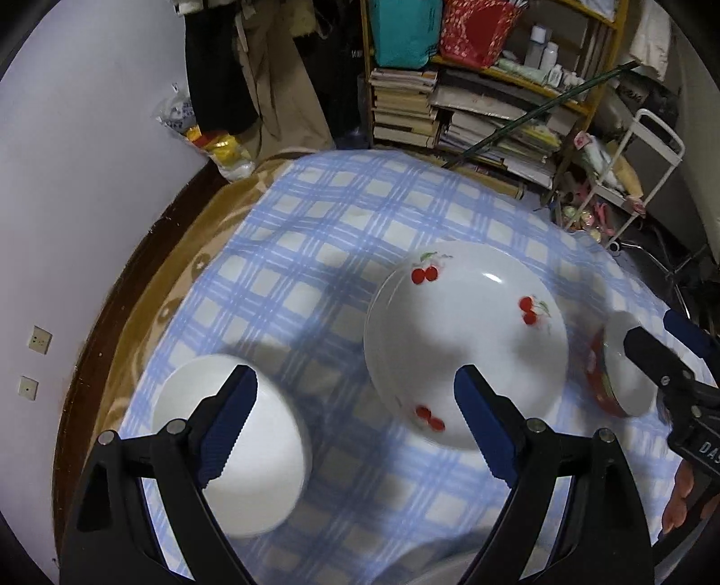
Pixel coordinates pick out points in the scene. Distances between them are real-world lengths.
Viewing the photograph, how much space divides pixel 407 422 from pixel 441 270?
147 mm

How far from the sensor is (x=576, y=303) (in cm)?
23.3

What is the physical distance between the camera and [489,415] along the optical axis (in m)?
0.075

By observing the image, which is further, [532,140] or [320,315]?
[532,140]

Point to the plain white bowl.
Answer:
(239, 446)

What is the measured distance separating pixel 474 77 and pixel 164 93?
96.9cm

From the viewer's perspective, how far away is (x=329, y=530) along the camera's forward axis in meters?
0.168

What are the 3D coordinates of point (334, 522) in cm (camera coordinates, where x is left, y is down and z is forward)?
(1.8, 18.9, 17.1)

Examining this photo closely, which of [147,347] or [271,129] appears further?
[271,129]

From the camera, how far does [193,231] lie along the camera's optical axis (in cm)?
38.3

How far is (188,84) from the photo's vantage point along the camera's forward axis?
0.529 m

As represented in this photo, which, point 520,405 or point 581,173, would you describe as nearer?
point 520,405

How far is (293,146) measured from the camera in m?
0.854

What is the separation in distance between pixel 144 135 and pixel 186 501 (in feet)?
3.368

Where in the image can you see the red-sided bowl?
[619, 374]

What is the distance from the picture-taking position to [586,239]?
0.999 feet

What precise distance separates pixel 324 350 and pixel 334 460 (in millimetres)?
94

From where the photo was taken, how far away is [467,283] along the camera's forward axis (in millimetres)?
257

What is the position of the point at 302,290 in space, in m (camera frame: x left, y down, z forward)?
(0.050, -0.002, 0.258)

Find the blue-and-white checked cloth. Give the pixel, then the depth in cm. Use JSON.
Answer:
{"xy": [315, 252], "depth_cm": 27.8}

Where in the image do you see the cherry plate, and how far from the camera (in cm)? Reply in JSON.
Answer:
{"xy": [466, 344], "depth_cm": 23.2}
